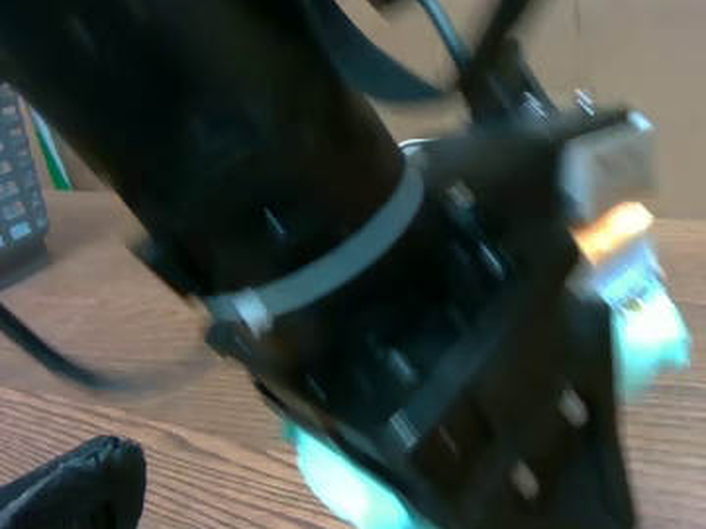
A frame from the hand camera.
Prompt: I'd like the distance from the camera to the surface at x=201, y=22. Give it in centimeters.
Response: about 10.4 centimeters

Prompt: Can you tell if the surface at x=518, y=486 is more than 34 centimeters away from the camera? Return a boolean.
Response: false

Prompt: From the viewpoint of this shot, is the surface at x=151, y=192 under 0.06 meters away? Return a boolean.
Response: false

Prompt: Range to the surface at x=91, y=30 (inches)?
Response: about 3.9 inches

